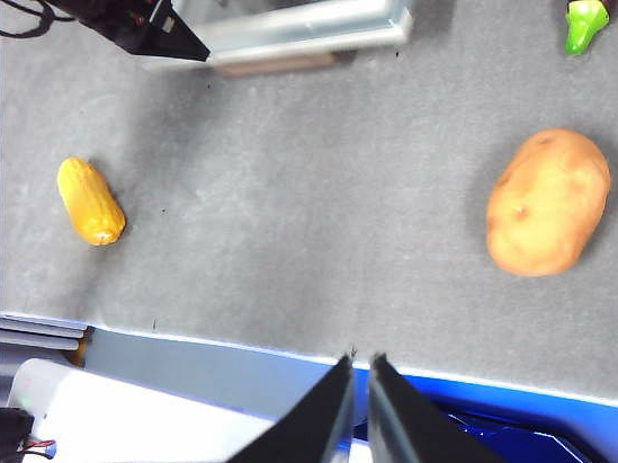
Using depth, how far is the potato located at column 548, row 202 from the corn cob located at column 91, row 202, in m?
0.452 meters
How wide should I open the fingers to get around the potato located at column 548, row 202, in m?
0.062 meters
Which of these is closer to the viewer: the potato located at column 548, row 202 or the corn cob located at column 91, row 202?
the potato
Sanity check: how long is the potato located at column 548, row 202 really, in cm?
9.1 centimeters
